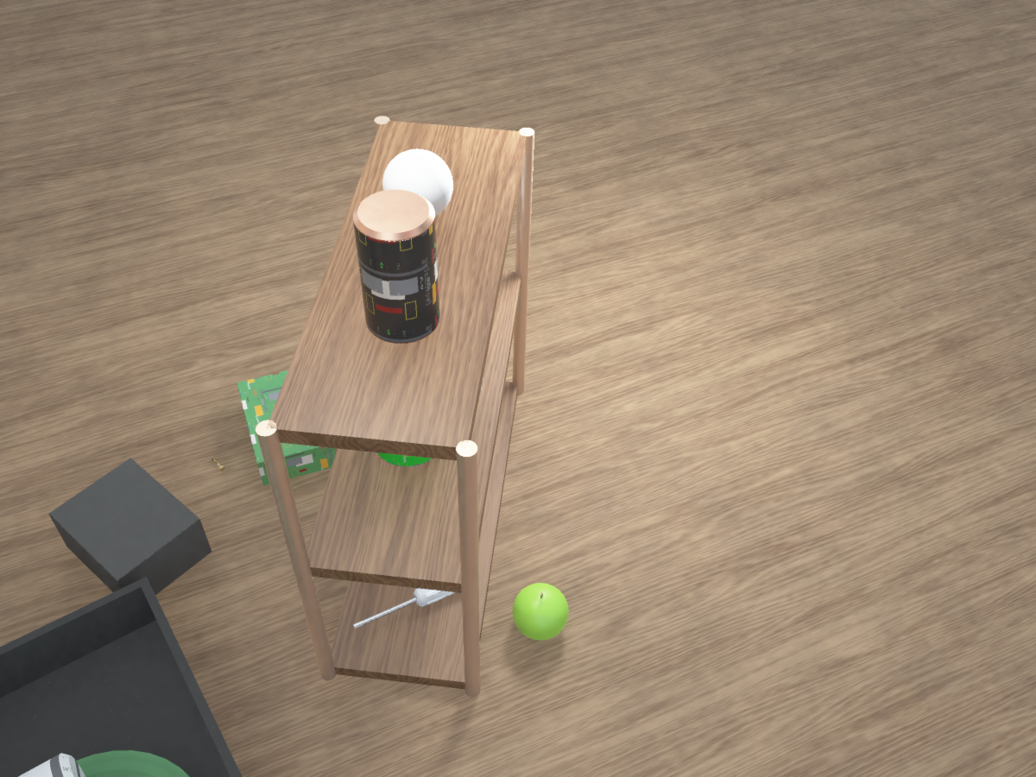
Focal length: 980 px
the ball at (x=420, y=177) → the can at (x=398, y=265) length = 17.0 centimeters.
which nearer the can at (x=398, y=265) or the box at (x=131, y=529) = The can.
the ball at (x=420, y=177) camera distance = 93.0 centimeters.
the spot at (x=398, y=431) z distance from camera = 79.5 centimeters.
